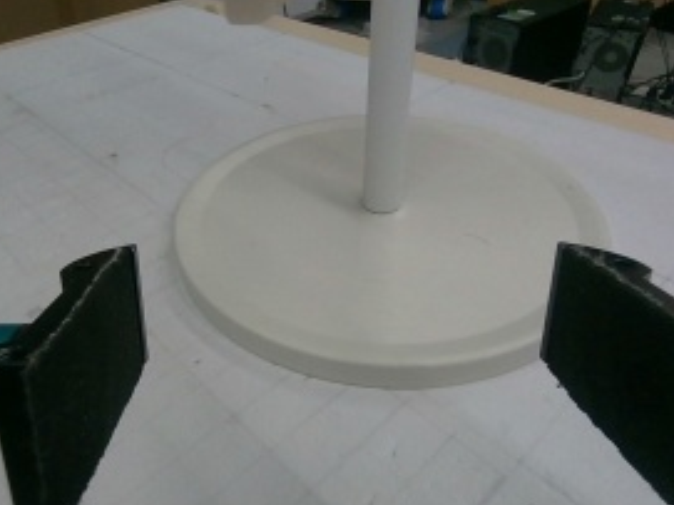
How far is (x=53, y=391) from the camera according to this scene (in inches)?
2.56

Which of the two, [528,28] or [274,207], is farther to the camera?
[528,28]

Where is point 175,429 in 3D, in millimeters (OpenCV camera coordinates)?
(-56, 61, 182)

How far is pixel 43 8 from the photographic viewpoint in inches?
68.27

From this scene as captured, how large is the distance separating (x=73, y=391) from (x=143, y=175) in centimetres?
27.4

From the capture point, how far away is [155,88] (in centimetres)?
43.4

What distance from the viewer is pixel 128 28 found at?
22.39 inches

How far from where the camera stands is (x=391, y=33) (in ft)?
0.715

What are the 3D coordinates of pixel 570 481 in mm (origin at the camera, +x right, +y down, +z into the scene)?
(70, 69, 169)

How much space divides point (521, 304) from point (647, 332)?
135mm

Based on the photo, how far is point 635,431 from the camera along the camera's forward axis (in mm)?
82

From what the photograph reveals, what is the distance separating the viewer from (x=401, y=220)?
25.9cm

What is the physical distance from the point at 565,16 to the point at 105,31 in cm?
138.7

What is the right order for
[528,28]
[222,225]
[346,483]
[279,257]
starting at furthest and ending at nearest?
[528,28] → [222,225] → [279,257] → [346,483]

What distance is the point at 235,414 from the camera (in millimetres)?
187

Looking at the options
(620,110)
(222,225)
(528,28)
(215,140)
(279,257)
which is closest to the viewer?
(279,257)

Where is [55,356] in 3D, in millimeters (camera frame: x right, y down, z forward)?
(-36, 14, 66)

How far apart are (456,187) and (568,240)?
60 mm

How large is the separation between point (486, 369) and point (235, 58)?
392mm

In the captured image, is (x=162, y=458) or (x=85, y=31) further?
(x=85, y=31)

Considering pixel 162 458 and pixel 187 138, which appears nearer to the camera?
pixel 162 458

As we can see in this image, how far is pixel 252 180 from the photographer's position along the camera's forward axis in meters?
0.291
